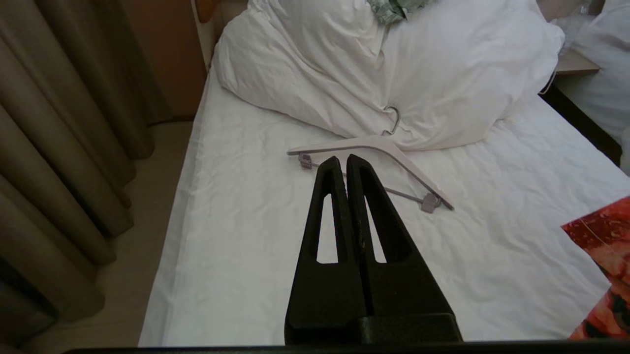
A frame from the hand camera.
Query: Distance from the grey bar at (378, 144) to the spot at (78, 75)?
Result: 115.9 centimetres.
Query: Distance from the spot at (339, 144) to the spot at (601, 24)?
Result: 145.0 centimetres.
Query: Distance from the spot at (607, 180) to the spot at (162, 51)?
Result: 180.5 centimetres.
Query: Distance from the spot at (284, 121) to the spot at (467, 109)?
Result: 52.1 centimetres.
